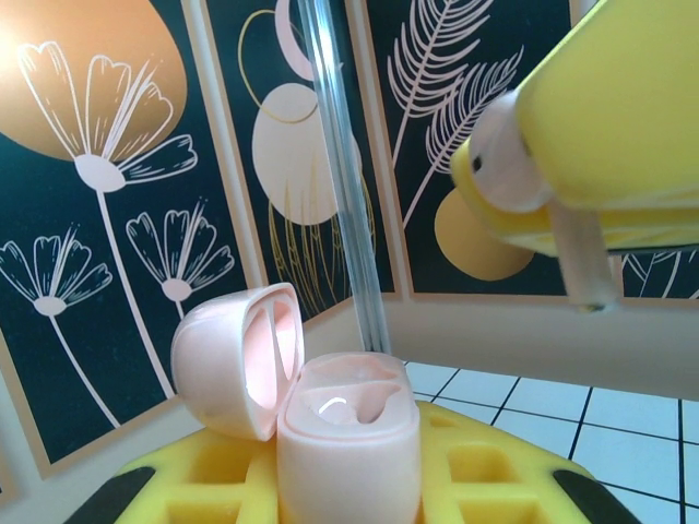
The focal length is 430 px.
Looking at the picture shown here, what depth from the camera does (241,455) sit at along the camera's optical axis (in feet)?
0.218

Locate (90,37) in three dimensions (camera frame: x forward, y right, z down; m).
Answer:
(0.499, -0.300, -0.265)

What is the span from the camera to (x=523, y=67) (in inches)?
24.50

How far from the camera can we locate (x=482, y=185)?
0.060m

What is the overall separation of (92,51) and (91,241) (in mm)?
223

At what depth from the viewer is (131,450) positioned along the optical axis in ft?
1.728

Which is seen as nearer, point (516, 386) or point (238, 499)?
point (238, 499)

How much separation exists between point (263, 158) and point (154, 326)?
0.314 meters

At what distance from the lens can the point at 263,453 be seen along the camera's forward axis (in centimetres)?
6.5

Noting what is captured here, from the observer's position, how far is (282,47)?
74.3cm

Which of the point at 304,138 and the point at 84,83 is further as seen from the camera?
the point at 304,138

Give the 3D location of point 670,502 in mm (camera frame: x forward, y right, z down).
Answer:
(407, 306, 226)

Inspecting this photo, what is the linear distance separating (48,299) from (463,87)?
25.09 inches

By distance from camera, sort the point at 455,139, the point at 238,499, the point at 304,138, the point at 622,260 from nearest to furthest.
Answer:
the point at 238,499 → the point at 622,260 → the point at 455,139 → the point at 304,138

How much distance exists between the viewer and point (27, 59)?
0.451m

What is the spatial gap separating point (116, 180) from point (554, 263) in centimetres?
63.0

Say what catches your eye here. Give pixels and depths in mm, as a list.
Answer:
- pink earbud [505, 164]: 55 mm

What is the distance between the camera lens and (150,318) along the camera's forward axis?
1.804 ft
